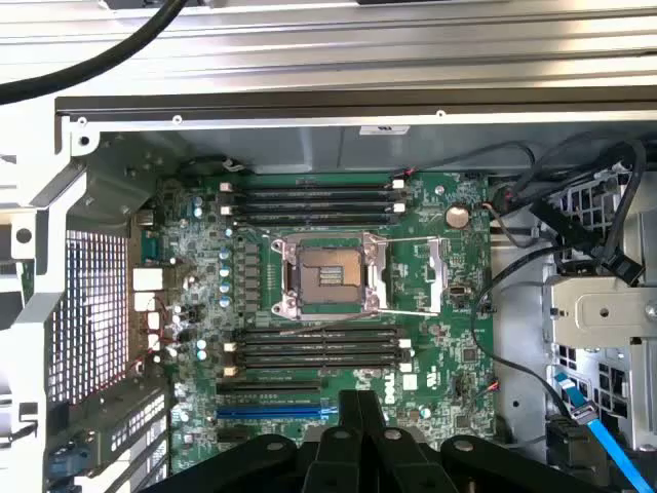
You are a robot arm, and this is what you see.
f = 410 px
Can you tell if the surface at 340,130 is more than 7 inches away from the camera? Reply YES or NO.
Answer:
YES
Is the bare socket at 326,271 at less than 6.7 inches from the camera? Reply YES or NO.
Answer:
NO
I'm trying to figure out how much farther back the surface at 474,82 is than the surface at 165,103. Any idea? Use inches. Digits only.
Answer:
7
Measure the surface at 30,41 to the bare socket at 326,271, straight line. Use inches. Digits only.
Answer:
14
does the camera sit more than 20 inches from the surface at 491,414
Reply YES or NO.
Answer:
NO
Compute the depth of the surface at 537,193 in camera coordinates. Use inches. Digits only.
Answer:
14
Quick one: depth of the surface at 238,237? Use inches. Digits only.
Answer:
14
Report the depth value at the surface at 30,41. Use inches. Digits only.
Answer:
15
